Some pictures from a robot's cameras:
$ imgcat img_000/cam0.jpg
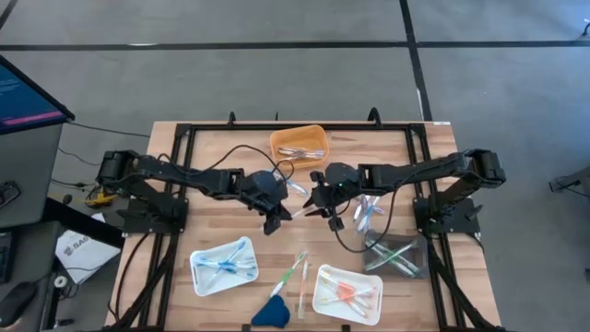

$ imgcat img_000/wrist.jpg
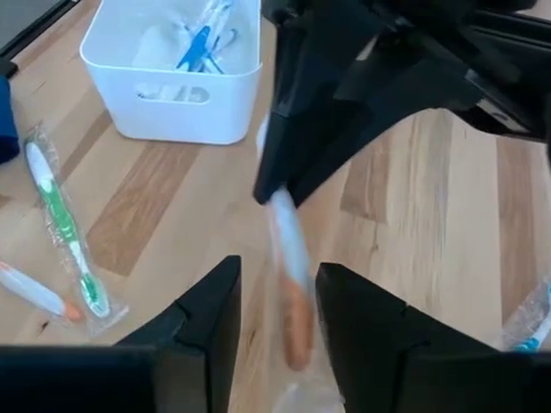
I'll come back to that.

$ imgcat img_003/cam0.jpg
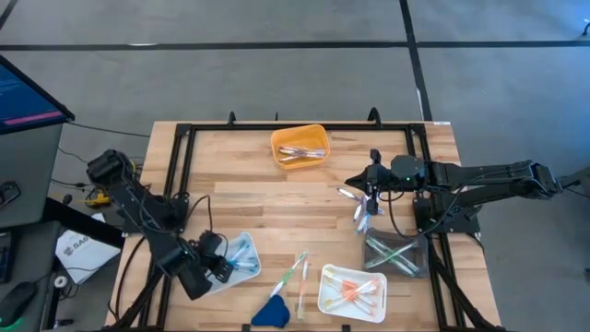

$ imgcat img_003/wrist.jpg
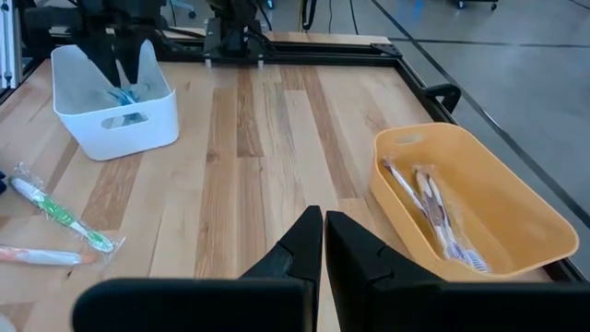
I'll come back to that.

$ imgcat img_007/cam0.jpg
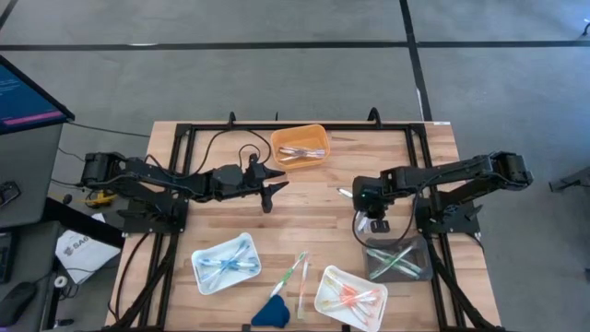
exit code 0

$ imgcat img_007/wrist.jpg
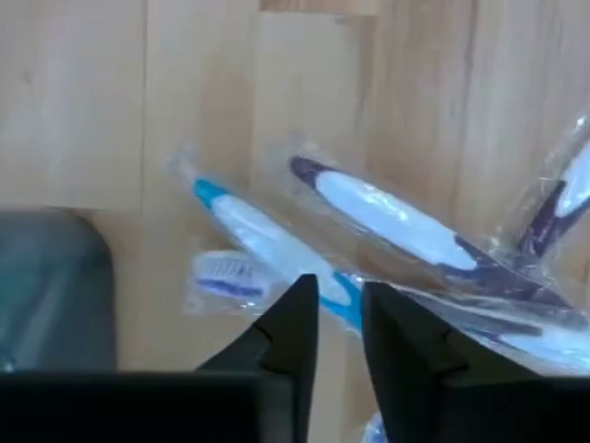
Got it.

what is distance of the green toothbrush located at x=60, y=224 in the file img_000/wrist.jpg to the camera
270 mm
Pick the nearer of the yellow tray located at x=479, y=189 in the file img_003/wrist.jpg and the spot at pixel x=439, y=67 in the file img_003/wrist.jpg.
the yellow tray located at x=479, y=189 in the file img_003/wrist.jpg
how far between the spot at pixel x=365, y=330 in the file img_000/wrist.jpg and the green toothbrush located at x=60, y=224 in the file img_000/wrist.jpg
267 mm
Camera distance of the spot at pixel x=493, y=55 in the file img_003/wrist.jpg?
3034 mm
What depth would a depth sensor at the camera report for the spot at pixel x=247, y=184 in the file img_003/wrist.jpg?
402 mm
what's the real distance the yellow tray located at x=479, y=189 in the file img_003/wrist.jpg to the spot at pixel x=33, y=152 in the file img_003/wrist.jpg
596 mm
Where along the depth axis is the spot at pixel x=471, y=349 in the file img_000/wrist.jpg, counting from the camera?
61 mm
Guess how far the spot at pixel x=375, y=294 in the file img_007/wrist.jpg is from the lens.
91 mm
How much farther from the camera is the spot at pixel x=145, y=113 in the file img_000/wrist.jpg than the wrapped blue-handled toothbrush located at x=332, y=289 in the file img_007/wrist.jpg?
161 mm
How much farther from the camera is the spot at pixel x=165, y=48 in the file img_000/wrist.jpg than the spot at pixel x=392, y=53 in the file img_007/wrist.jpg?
239 mm
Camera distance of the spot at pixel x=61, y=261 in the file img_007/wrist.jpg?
138 mm
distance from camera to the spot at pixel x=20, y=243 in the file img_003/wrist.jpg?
313 mm
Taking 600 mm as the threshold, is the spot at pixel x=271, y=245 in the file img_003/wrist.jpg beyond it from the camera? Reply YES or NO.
NO
